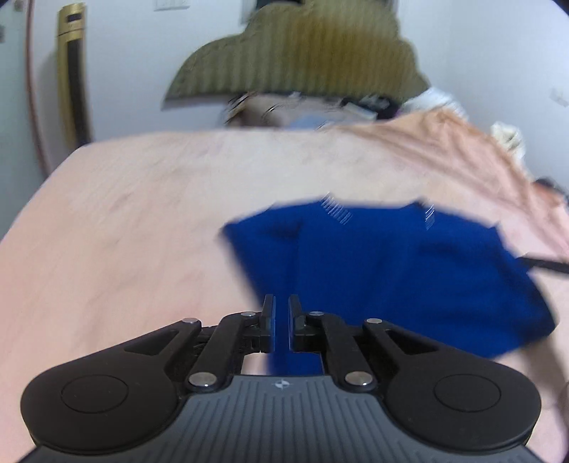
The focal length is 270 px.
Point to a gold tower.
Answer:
(73, 71)

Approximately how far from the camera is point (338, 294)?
10.39 inches

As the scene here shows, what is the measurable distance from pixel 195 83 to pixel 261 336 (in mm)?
1372

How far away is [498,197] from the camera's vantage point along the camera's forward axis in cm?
50.8

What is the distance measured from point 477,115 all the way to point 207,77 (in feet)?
6.93

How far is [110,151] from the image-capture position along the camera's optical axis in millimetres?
503

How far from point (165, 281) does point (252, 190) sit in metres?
0.21

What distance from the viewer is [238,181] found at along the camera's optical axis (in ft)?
1.41

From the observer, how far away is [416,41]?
1486 mm

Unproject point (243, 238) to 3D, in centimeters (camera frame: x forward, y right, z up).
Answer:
(29.7, -4.1, -0.2)

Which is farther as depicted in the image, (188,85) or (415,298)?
(188,85)

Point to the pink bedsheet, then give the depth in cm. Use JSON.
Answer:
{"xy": [125, 232], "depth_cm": 30.3}

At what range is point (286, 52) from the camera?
1.21 metres

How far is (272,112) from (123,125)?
2.522ft

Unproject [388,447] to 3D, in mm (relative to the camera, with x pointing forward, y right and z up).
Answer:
(37, 22, -42)

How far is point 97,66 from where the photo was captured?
845 millimetres

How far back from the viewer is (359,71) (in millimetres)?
1461

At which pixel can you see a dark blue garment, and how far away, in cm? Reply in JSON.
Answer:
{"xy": [391, 267], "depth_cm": 30.3}

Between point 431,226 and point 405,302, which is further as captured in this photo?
point 431,226

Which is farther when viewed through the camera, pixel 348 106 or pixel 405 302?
pixel 348 106
